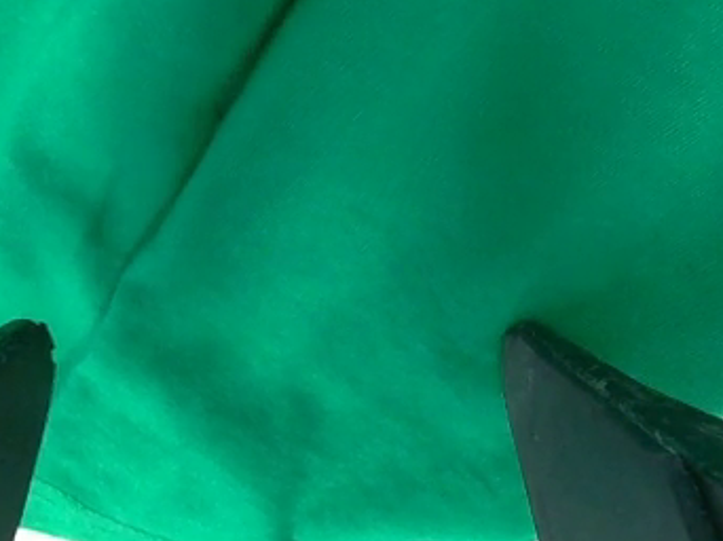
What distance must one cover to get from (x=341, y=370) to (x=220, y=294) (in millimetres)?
26

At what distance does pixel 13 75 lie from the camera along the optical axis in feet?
0.439

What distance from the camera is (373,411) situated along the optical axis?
0.156 metres

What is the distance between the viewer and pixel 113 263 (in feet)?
0.503

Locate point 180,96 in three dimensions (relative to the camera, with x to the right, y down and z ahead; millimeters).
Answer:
(-29, -28, 129)

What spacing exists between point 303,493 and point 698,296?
0.294 feet

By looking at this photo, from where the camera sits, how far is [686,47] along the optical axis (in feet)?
0.355

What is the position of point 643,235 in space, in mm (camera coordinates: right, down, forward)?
(41, -5, 124)

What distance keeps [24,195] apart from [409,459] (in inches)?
3.45

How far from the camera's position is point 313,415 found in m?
0.162

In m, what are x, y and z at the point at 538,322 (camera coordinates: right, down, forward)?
(0.029, 0.008, 0.140)

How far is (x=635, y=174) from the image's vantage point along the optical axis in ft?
0.392

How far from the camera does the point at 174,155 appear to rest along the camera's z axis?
13.7 cm

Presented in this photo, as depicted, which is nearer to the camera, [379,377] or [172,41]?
[172,41]

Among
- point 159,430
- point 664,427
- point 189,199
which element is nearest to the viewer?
point 664,427

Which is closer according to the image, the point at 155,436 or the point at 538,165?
the point at 538,165

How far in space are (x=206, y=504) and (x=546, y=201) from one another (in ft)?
0.349

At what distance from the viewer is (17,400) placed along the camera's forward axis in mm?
130

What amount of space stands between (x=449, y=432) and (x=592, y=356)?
0.039 metres

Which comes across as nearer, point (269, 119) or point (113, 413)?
point (269, 119)

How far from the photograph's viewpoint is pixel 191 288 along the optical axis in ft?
0.493

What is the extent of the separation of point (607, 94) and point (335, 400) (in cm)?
7.6

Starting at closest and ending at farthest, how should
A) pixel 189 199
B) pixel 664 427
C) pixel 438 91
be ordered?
pixel 664 427, pixel 438 91, pixel 189 199
